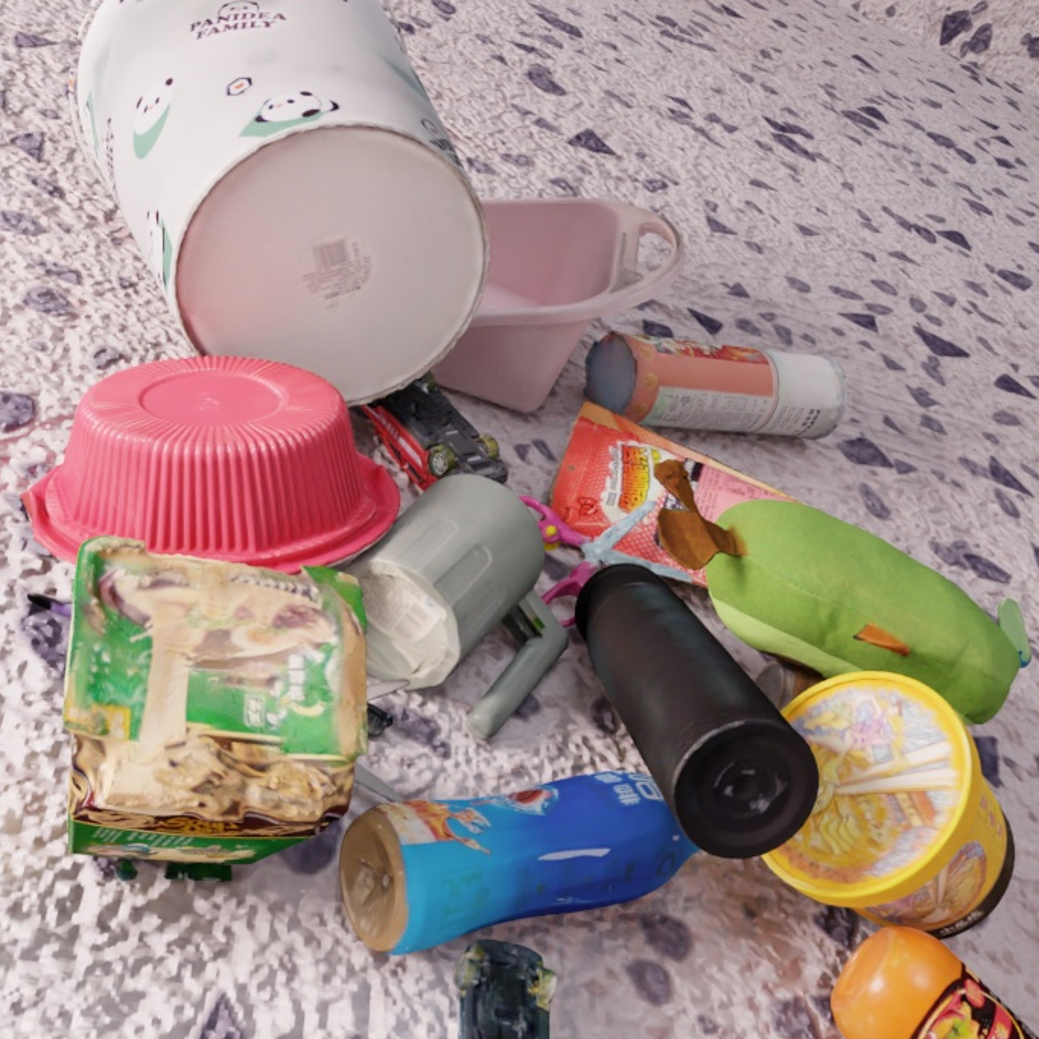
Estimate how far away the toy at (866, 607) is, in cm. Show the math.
Edges: (657, 524), (1026, 667)
Real size across the view ≈ 22.5 cm
Size in pixels = √((1026 − 657)² + (667 − 524)²) = 396 px
Focal length ≈ 1400 px
Depth = focal length × real size ÷ size in pixels = 1400 × 22.5 ÷ 396 = 79.5 cm
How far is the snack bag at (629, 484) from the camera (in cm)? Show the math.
Edges: (583, 402), (793, 500)
Real size across the view ≈ 15.7 cm
Size in pixels = √((793 − 583)² + (500 − 402)²) = 232 px
Depth = focal length × real size ÷ size in pixels = 1400 × 15.7 ÷ 232 = 94.7 cm
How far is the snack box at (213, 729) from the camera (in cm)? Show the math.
Edges: (213, 559), (213, 880)
Real size across the view ≈ 13.4 cm
Size in pixels = 880 − 559 = 321 px
Depth = focal length × real size ÷ size in pixels = 1400 × 13.4 ÷ 321 = 58.4 cm
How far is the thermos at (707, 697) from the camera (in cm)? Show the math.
Edges: (612, 564), (776, 848)
Real size across the view ≈ 17.0 cm
Size in pixels = √((776 − 612)² + (848 − 564)²) = 328 px
Depth = focal length × real size ÷ size in pixels = 1400 × 17.0 ÷ 328 = 72.6 cm
